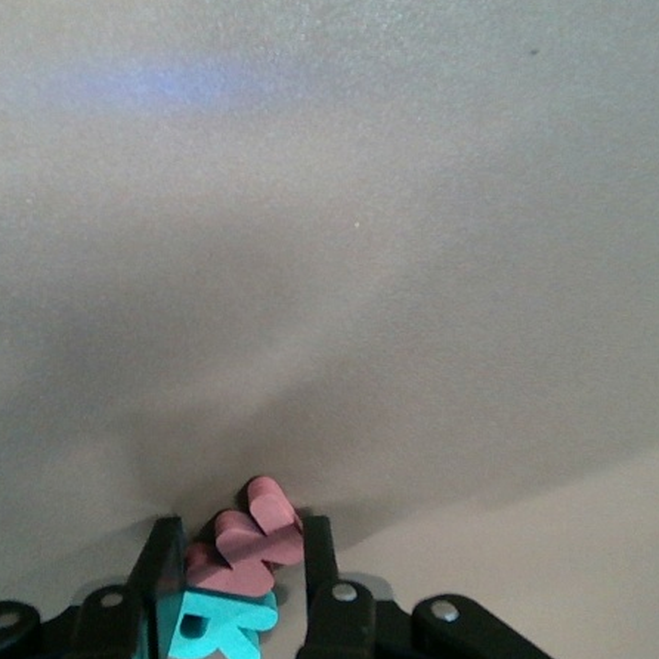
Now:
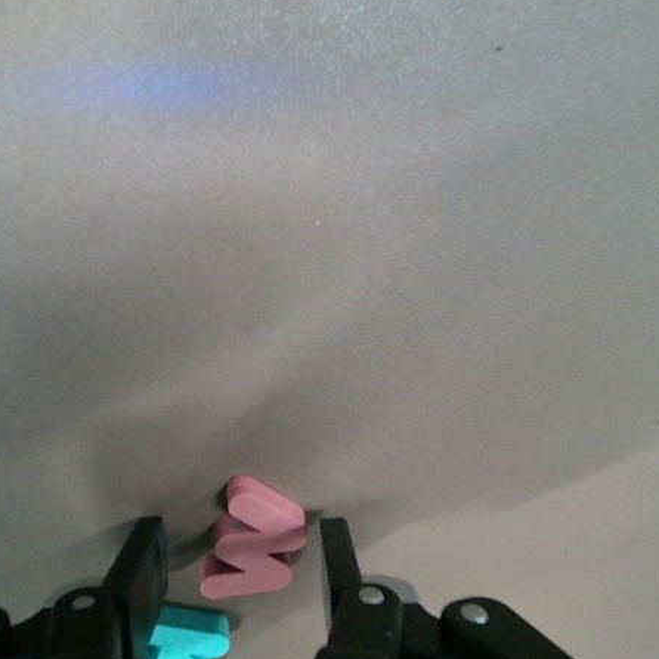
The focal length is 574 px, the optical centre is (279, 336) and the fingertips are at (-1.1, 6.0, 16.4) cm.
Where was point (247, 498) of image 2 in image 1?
[266, 497]
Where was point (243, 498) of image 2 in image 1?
[262, 496]
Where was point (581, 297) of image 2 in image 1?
[616, 294]
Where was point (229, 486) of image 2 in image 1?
[250, 487]
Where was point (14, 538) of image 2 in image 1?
[46, 535]
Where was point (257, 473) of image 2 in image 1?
[273, 473]
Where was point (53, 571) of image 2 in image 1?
[85, 566]
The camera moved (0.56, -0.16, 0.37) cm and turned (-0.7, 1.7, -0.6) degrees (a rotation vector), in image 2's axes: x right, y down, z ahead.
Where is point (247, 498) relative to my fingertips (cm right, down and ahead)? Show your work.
In image 1: (266, 497)
Lens distortion: small
With the camera's turn undone = (266, 497) rotated by (0.7, -1.7, 0.6) degrees = (247, 489)
Shift in y = 489 - 498 = -9 px, too small to triangulate
Depth: about 14.9 cm
Right of the camera = (x - centre x) * depth / focal length = (247 - 279) * 14.9 / 574 = -0.8 cm
Down from the camera = (y - centre y) * depth / focal length = (498 - 336) * 14.9 / 574 = 4.2 cm
From the fingertips = (right, down, depth) - fingertips = (-0.8, 4.2, 14.9) - (-1.1, 6.0, 16.4) = (0.3, -1.8, -1.5) cm
Between the fingers? no
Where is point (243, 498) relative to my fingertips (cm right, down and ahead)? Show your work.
In image 1: (262, 496)
Lens distortion: small
With the camera's turn undone = (262, 496) rotated by (0.7, -1.7, 0.6) degrees = (243, 488)
Shift in y = 488 - 498 = -10 px
Pixels from centre = 488 - 336 = 152 px
Depth = (focal length * move down - pixels from centre * move ahead) / shift = (574 * (-0.16) - 152 * 0.37) / (-10) = (-91.84 - 56.24) / (-10) = -148.08 / (-10) = 14.8 cm
Right of the camera = (x - centre x) * depth / focal length = (243 - 279) * 14.8 / 574 = -0.9 cm
Down from the camera = (y - centre y) * depth / focal length = (498 - 336) * 14.8 / 574 = 4.2 cm
From the fingertips = (right, down, depth) - fingertips = (-0.9, 4.2, 14.8) - (-1.1, 6.0, 16.4) = (0.2, -1.8, -1.6) cm
Between the fingers? no
